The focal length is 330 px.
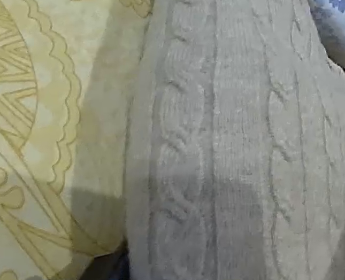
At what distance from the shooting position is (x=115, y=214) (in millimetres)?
116

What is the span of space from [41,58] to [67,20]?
2.0 cm

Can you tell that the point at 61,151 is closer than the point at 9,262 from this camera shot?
No

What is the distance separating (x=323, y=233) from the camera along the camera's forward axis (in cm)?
10.0

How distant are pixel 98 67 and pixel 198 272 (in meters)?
0.086

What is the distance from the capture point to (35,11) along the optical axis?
117mm

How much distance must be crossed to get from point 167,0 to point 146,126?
49 mm

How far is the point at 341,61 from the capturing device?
0.684 ft

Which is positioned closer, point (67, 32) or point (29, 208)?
point (29, 208)

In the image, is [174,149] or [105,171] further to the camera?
[105,171]

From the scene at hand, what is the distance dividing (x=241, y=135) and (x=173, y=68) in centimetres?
2.9

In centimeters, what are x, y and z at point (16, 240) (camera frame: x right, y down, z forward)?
(-5.2, 3.1, 9.4)

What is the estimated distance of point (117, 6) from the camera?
0.139 metres

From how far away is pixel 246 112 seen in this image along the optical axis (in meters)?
0.096

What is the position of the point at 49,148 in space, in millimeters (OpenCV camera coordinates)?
(-43, 3, 109)

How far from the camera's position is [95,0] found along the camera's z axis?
0.133m

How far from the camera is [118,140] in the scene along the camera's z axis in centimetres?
12.4

